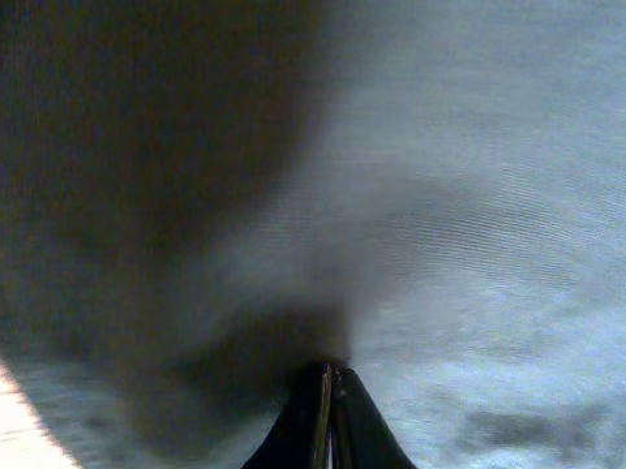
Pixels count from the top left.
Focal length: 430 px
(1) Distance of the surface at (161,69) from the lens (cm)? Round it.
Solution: 6
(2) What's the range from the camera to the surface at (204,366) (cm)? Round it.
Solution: 9
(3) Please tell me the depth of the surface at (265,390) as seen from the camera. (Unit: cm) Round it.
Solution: 10
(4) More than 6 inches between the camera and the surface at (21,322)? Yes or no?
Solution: no
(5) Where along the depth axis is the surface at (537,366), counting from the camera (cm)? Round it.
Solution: 12
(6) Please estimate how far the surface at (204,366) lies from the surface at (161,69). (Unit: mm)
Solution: 61
